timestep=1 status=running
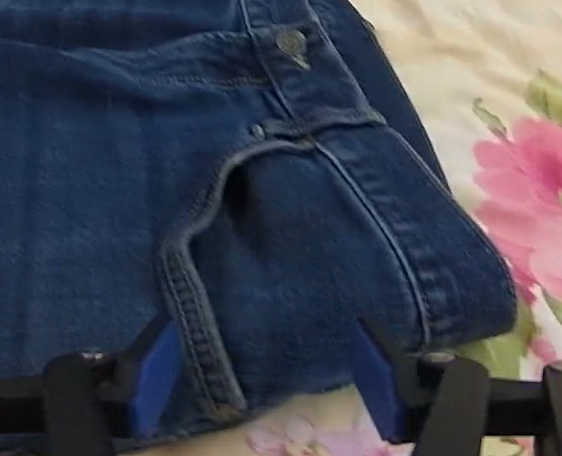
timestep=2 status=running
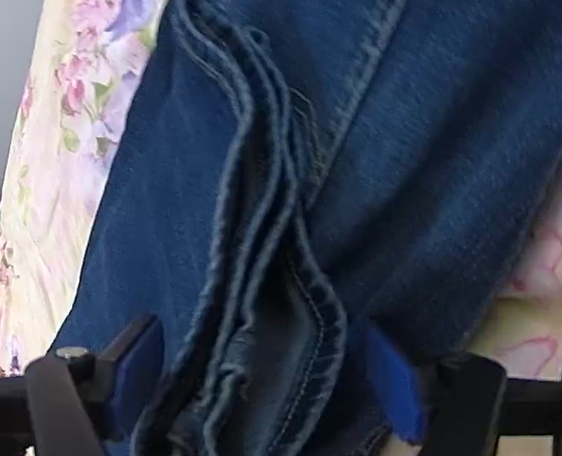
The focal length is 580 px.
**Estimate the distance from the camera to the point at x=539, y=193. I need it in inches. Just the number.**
5

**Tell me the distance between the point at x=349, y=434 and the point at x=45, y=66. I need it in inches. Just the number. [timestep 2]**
23

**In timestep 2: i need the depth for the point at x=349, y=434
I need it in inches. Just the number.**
6

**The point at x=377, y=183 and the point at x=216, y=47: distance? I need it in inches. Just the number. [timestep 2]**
3

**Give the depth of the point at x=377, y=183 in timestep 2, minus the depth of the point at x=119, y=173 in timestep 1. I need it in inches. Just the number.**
-2

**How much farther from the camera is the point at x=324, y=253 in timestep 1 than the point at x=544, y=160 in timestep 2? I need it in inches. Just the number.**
2

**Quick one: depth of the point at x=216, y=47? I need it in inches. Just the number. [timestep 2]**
8

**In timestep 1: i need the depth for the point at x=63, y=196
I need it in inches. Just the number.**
8

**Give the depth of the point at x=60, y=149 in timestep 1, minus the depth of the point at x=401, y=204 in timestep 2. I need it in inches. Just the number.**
2

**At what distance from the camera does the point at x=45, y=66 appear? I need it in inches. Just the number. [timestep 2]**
24

